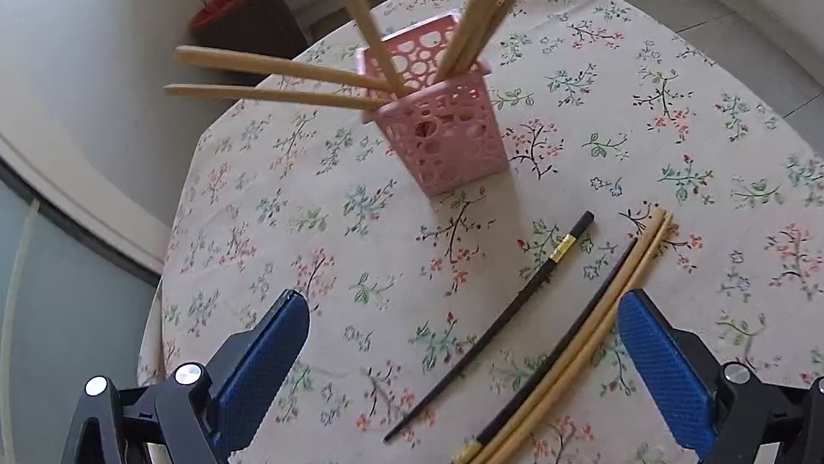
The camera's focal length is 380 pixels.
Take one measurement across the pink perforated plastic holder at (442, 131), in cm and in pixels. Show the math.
Real size: about 12.0 cm
Opposite edges: (405, 29), (461, 184)
Size in the image = sqrt((461 - 405)^2 + (184 - 29)^2) = 165 px
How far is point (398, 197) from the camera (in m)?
0.302
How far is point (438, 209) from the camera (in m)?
0.286
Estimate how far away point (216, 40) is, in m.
0.740
